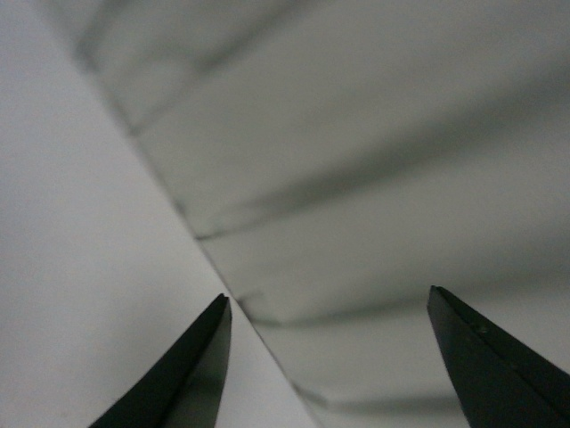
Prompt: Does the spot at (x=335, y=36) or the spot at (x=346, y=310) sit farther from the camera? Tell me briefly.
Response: I think the spot at (x=346, y=310).

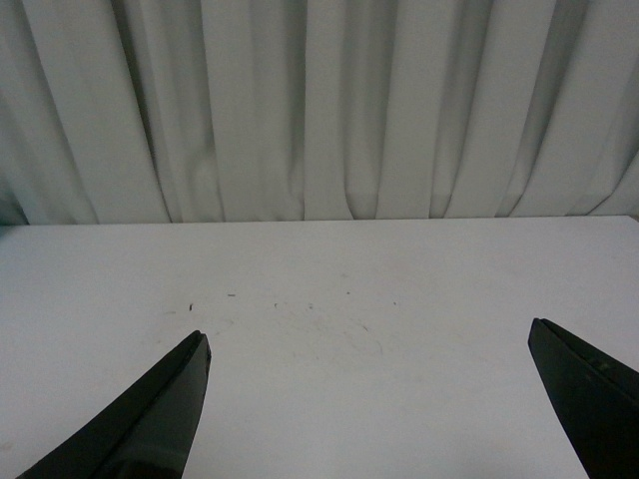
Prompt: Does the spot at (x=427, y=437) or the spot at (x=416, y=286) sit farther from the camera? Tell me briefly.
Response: I think the spot at (x=416, y=286).

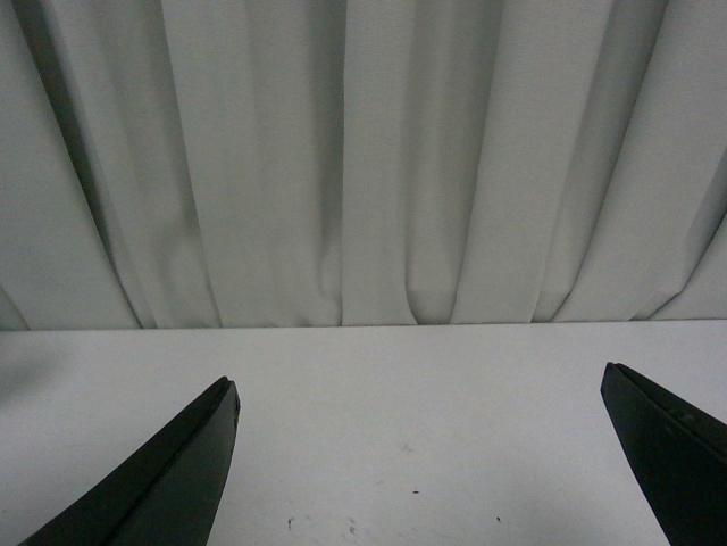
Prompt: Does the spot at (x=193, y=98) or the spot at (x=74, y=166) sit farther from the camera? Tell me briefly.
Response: I think the spot at (x=74, y=166).

